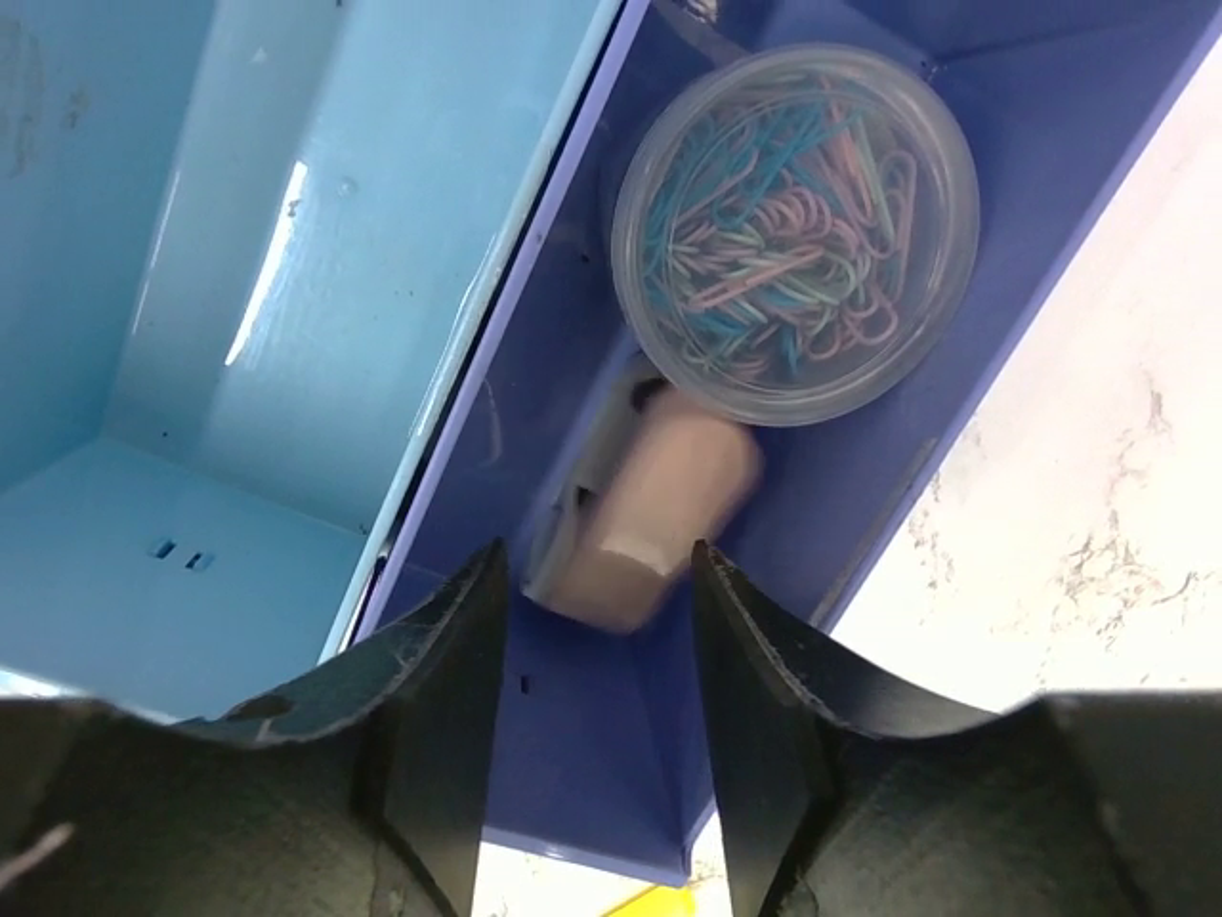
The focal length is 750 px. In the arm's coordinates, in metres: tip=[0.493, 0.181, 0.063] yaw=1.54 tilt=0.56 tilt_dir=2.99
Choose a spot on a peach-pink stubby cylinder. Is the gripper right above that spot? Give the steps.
Peach-pink stubby cylinder: pixel (661, 501)
Going straight down, the gripper lands at: (594, 545)
Error right in the picture ≈ 0.014 m
Error up in the picture ≈ 0.012 m
Picture right, in the arm's axes = (cos(yaw), sin(yaw)) = (cos(1.54), sin(1.54)) = (0.031, 1.000)
Picture up, in the arm's axes = (-sin(yaw), cos(yaw)) = (-1.000, 0.031)
Move = error right * picture right + error up * picture up = 0.014 * (0.031, 1.000) + 0.012 * (-1.000, 0.031) = (-0.012, 0.014) m
Target = tip + move = (0.493, 0.181) + (-0.012, 0.014) = (0.481, 0.195) m
Length of the move = sqrt((-0.012)^2 + 0.014^2) = 0.018 m
Lined up (within 0.02 m)? 0.018 < 0.02, so yes
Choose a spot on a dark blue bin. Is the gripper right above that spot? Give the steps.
Dark blue bin: pixel (1043, 287)
Going straight down, the gripper lands at: (594, 545)
Error right in the picture ≈ 0.065 m
Error up in the picture ≈ 0.056 m
Picture right, in the arm's axes = (cos(yaw), sin(yaw)) = (cos(1.54), sin(1.54)) = (0.031, 1.000)
Picture up, in the arm's axes = (-sin(yaw), cos(yaw)) = (-1.000, 0.031)
Move = error right * picture right + error up * picture up = 0.065 * (0.031, 1.000) + 0.056 * (-1.000, 0.031) = (-0.054, 0.067) m
Target = tip + move = (0.493, 0.181) + (-0.054, 0.067) = (0.439, 0.248) m
Length of the move = sqrt((-0.054)^2 + 0.067^2) = 0.086 m
Lined up (within 0.02 m)? 0.086 >= 0.02, so no
